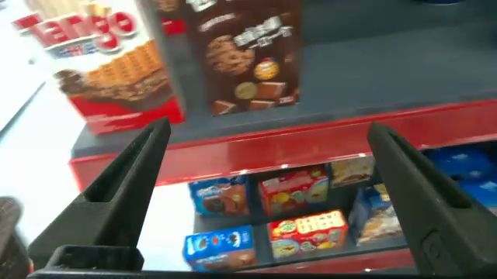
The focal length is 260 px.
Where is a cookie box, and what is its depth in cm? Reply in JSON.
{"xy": [311, 232], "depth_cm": 49.0}
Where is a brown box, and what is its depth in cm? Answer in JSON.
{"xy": [244, 31], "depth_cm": 19.7}
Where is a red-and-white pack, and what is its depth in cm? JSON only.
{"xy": [90, 33], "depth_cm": 18.7}
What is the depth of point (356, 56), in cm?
30.7
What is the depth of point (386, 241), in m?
0.538
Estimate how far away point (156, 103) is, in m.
0.237
